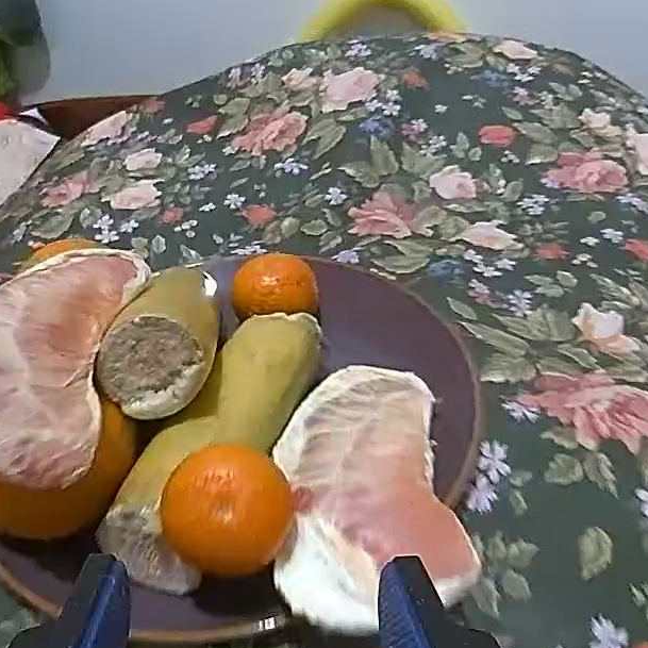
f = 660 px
(1) From this photo, how wide is the orange seen at (x=223, y=495), in centimetres?
Solution: 3.4
(2) Which one is less deep in the scene, the orange seen at (x=223, y=495) or the plate seen at (x=371, y=321)?
Solution: orange
(3) Camera distance of the big pomelo wedge seen at (x=22, y=398), in centimetres?
Solution: 17.0
